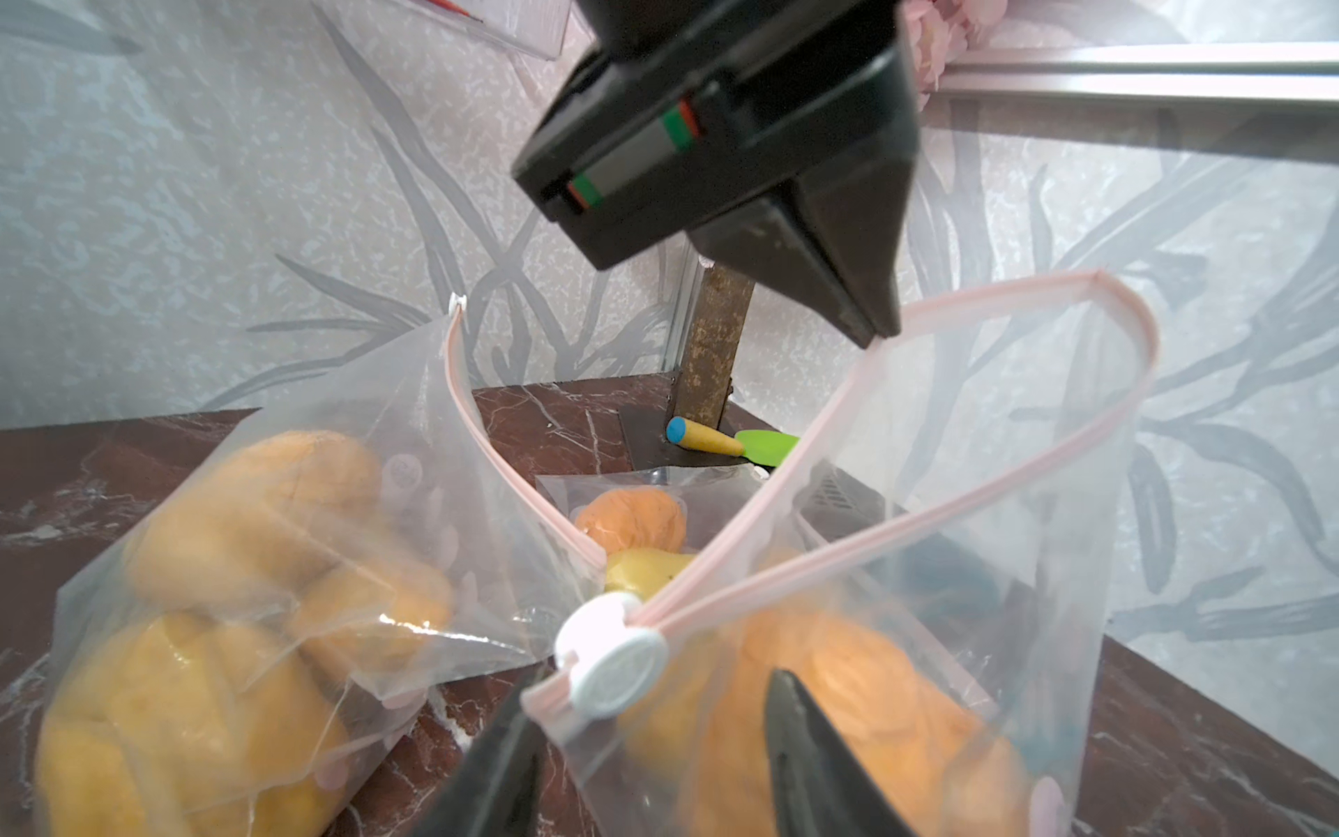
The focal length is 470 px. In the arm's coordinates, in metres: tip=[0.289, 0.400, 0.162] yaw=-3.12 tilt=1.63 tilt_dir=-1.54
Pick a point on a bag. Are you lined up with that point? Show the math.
Bag: at (351, 568)
Where the gripper would land if it went straight down: (657, 690)
Error right in the image ≈ -0.092 m
Error up in the image ≈ 0.052 m
Image right, in the arm's axes = (cos(yaw), sin(yaw)) = (cos(-3.12), sin(-3.12)) = (-1.000, -0.022)
Image up, in the arm's axes = (-sin(yaw), cos(yaw)) = (0.022, -1.000)
Move = error right · image right + error up · image up = -0.092 · (-1.000, -0.022) + 0.052 · (0.022, -1.000) = (0.093, -0.050) m
New position = tip + move = (0.289, 0.400) + (0.093, -0.050) = (0.382, 0.350) m
Length of the move = √(0.093² + (-0.050)²) = 0.106 m
Lined up (within 0.02 m)? 0.106 ≥ 0.02, so no
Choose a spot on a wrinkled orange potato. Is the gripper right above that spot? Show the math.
Wrinkled orange potato: at (630, 518)
Where the gripper would land if it went straight down: (657, 690)
Error right in the image ≈ -0.001 m
Error up in the image ≈ 0.176 m
Image right, in the arm's axes = (cos(yaw), sin(yaw)) = (cos(-3.12), sin(-3.12)) = (-1.000, -0.022)
Image up, in the arm's axes = (-sin(yaw), cos(yaw)) = (0.022, -1.000)
Move = error right · image right + error up · image up = -0.001 · (-1.000, -0.022) + 0.176 · (0.022, -1.000) = (0.005, -0.176) m
New position = tip + move = (0.289, 0.400) + (0.005, -0.176) = (0.294, 0.224) m
Length of the move = √(0.005² + (-0.176)²) = 0.176 m
Lined up (within 0.02 m)? 0.176 ≥ 0.02, so no
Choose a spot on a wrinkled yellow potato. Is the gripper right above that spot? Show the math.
Wrinkled yellow potato: at (239, 538)
Where the gripper would land if it went straight down: (657, 690)
Error right in the image ≈ -0.139 m
Error up in the image ≈ 0.066 m
Image right, in the arm's axes = (cos(yaw), sin(yaw)) = (cos(-3.12), sin(-3.12)) = (-1.000, -0.022)
Image up, in the arm's axes = (-sin(yaw), cos(yaw)) = (0.022, -1.000)
Move = error right · image right + error up · image up = -0.139 · (-1.000, -0.022) + 0.066 · (0.022, -1.000) = (0.140, -0.063) m
New position = tip + move = (0.289, 0.400) + (0.140, -0.063) = (0.429, 0.337) m
Length of the move = √(0.140² + (-0.063)²) = 0.154 m
Lined up (within 0.02 m)? 0.154 ≥ 0.02, so no
